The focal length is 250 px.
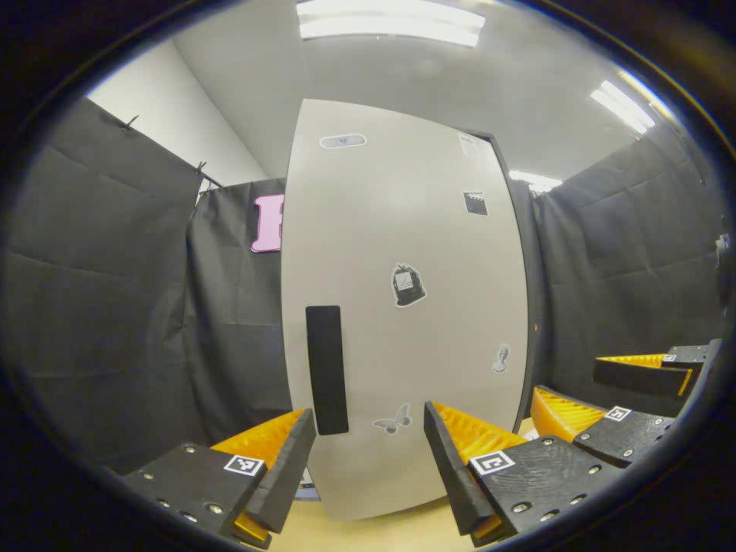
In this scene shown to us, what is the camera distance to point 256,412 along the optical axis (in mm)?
759

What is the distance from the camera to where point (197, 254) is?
84.2 cm

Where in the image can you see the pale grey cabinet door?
(410, 253)

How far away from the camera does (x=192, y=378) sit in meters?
0.75

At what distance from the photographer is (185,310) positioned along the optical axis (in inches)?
31.68

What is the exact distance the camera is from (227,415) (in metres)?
0.74

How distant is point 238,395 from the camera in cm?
75.7

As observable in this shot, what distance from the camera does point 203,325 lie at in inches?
31.35

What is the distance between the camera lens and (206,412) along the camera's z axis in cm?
72.2
